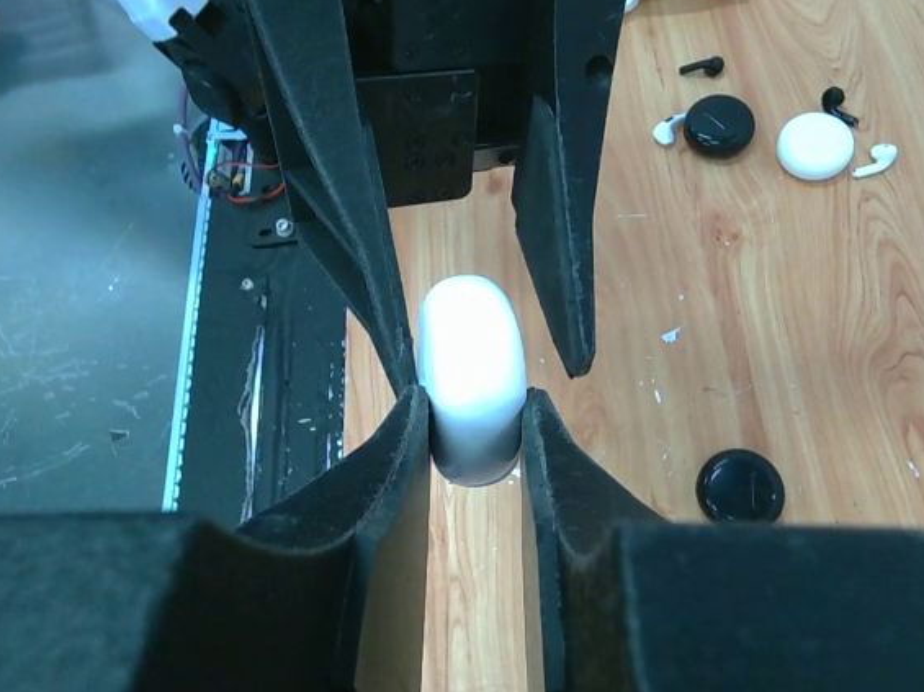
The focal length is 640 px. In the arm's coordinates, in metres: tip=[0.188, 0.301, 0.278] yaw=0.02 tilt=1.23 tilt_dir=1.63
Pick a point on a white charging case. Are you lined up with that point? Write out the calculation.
White charging case: pixel (468, 350)
Going straight down, the gripper lands at: (481, 406)
Gap right in the image ≈ 0.001 m
Gap up in the image ≈ 0.007 m
Image right, in the arm's axes = (cos(yaw), sin(yaw)) = (cos(0.02), sin(0.02)) = (1.000, 0.020)
Image up, in the arm's axes = (-sin(yaw), cos(yaw)) = (-0.020, 1.000)
Move = gap right × image right + gap up × image up = 0.001 × (1.000, 0.020) + 0.007 × (-0.020, 1.000) = (0.001, 0.007) m
Goal = tip + move = (0.188, 0.301) + (0.001, 0.007) = (0.189, 0.308) m
Distance to move = √(0.001² + 0.007²) = 0.007 m
Lined up (within 0.02 m)? 0.007 < 0.02, so yes
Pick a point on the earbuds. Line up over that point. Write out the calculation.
Earbuds: pixel (879, 151)
Going straight down, the gripper lands at: (481, 406)
Gap right in the image ≈ 0.233 m
Gap up in the image ≈ 0.229 m
Image right, in the arm's axes = (cos(yaw), sin(yaw)) = (cos(0.02), sin(0.02)) = (1.000, 0.020)
Image up, in the arm's axes = (-sin(yaw), cos(yaw)) = (-0.020, 1.000)
Move = gap right × image right + gap up × image up = 0.233 × (1.000, 0.020) + 0.229 × (-0.020, 1.000) = (0.228, 0.234) m
Goal = tip + move = (0.188, 0.301) + (0.228, 0.234) = (0.416, 0.535) m
Distance to move = √(0.228² + 0.234²) = 0.327 m
Lined up already (within 0.02 m)? 0.327 ≥ 0.02, so no
